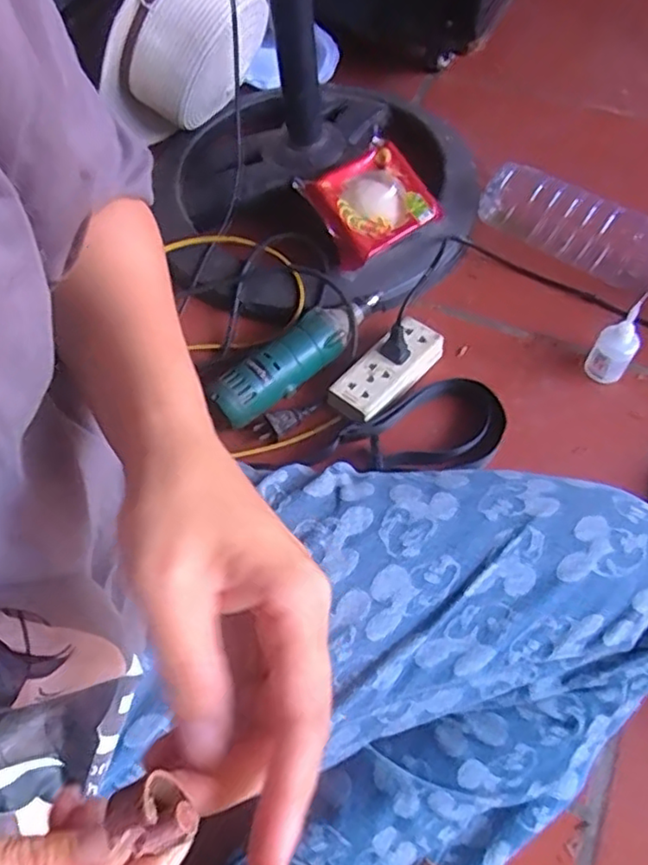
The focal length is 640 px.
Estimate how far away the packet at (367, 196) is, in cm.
66.1
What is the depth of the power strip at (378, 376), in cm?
63.7
